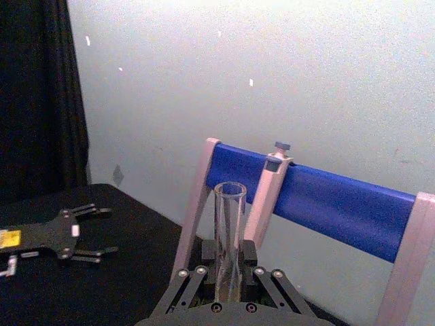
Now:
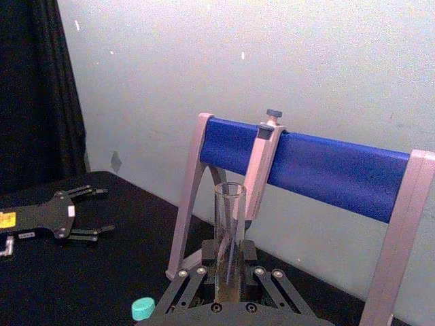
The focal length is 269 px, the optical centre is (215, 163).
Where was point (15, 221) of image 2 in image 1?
[19, 239]
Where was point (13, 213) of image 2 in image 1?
[17, 231]
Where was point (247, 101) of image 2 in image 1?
[253, 126]
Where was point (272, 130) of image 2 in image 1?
[280, 162]
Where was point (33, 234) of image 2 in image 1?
[36, 253]
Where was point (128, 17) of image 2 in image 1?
[138, 37]
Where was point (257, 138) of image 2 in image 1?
[264, 170]
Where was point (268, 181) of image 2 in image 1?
[274, 211]
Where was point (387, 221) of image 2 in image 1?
[392, 261]
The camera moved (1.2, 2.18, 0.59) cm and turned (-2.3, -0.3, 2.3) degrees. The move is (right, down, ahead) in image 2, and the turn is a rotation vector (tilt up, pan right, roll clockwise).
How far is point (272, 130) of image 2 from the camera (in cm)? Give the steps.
In image 1: (280, 162)
Lens distortion: small
Without the rotation = (280, 162) rotated by (2.3, 0.3, -2.3) degrees = (281, 149)
Shift in y = 149 − 130 = 19 px
Pixels from centre = 149 − 163 = -14 px
Depth = (focal length × move down − pixels from centre × move ahead) / shift = (269 × 2.18 − (-14) × 0.59) / 19 = (586.42 − (-8.26)) / 19 = 594.68 / 19 = 31.3 cm
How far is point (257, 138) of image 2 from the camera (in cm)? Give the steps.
In image 1: (264, 170)
Lens distortion: small
Without the rotation = (264, 170) rotated by (2.3, 0.3, -2.3) degrees = (265, 157)
Shift in y = 157 − 138 = 19 px
Pixels from centre = 157 − 163 = -6 px
Depth = (focal length × move down − pixels from centre × move ahead) / shift = (269 × 2.18 − (-6) × 0.59) / 19 = (586.42 − (-3.54)) / 19 = 589.96 / 19 = 31.1 cm
